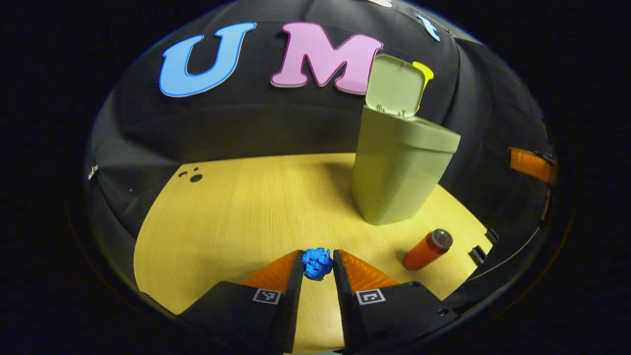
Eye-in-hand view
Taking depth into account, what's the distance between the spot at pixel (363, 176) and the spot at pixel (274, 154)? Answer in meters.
0.366 m
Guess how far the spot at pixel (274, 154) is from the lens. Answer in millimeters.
597 mm
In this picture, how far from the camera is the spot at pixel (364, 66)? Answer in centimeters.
37.4 cm
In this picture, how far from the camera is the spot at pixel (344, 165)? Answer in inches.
24.6 in
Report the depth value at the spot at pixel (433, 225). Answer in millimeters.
358 mm
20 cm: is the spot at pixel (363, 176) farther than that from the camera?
yes
